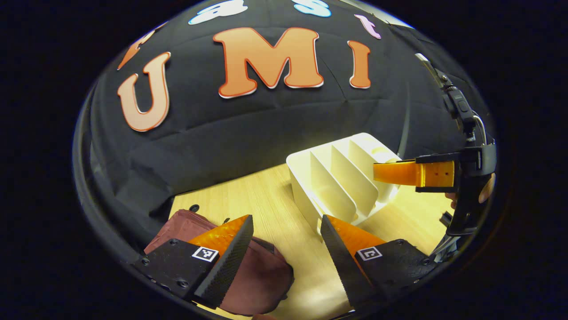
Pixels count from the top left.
Input: Is the distance from the camera to pixel (208, 227) smaller than the distance from the camera to pixel (350, 170)? (Y/N)
Output: Y
Input: Find the depth of the table at (266, 209). Measure in mm.
Output: 460 mm
Input: Along the viewing direction, how far away is pixel (264, 169) (mm)?
Output: 641 mm
Input: Measure pixel (350, 170) to the table at (266, 209), straight line. Measure in mm.
Output: 307 mm
Input: Give me the range from the camera to pixel (268, 212). Measure in mm.
Output: 445 mm
Input: Is it pixel (377, 112) or pixel (399, 197) that's closer to the camera?
Output: pixel (399, 197)
